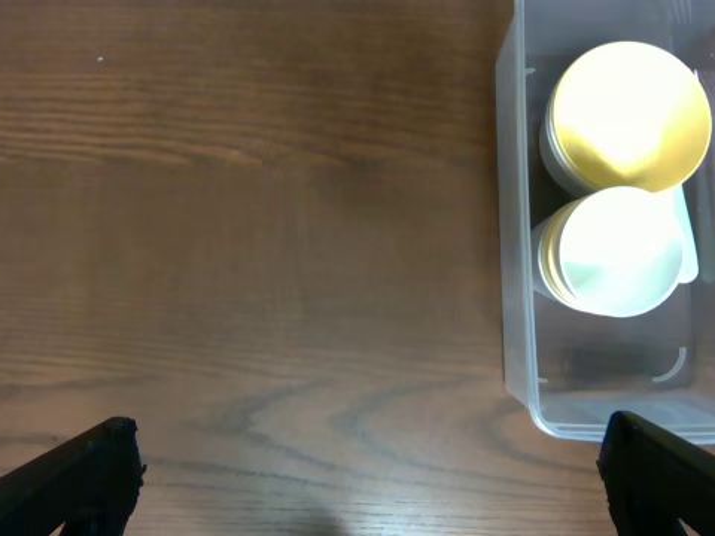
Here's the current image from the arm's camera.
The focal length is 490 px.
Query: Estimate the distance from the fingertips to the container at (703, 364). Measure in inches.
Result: 16.6
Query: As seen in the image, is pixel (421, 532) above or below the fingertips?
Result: below
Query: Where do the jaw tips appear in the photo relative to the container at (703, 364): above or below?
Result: below
